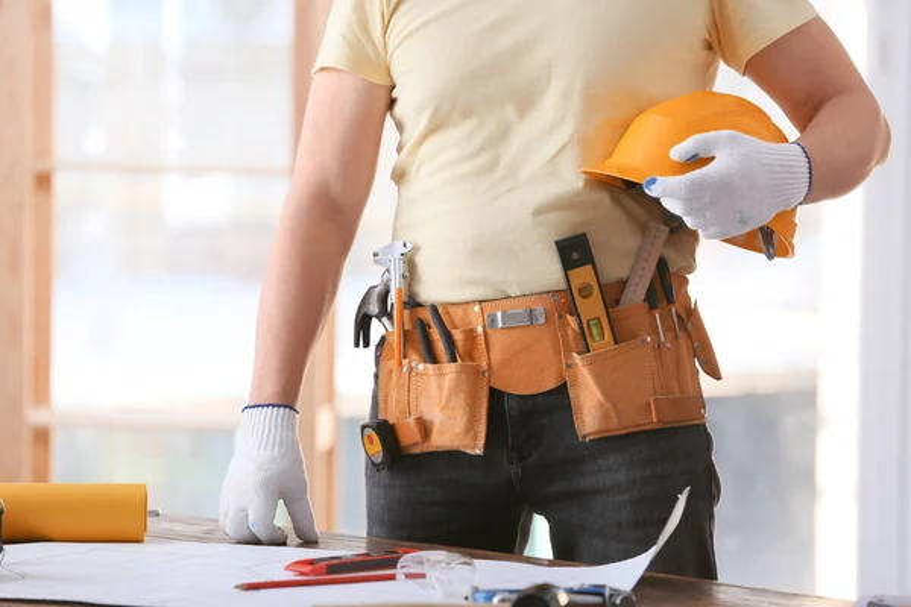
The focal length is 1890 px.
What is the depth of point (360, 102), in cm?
235.2
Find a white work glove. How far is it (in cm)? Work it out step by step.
Pixel: (734, 182)
Edge pixels: (649, 194), (811, 170)
Size in pixels = √((811 − 649)² + (194 − 170)²) = 164 px
Actual size ≈ 18.8 cm
Distance = focal length × actual size ÷ size in pixels = 1890 × 18.8 ÷ 164 = 216.7 cm
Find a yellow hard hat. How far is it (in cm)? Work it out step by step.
Pixel: (677, 129)
Edge pixels: (630, 125), (796, 210)
Size in pixels = √((796 − 630)² + (210 − 125)²) = 186 px
Actual size ≈ 21.6 cm
Distance = focal length × actual size ÷ size in pixels = 1890 × 21.6 ÷ 186 = 219.5 cm
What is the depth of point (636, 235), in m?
2.240
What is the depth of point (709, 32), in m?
2.301
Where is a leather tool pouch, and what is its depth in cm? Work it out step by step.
Pixel: (547, 366)
Edge pixels: (377, 381), (714, 360)
Size in pixels = √((714 − 377)² + (381 − 360)²) = 338 px
Actual size ≈ 39.4 cm
Distance = focal length × actual size ÷ size in pixels = 1890 × 39.4 ÷ 338 = 220.3 cm
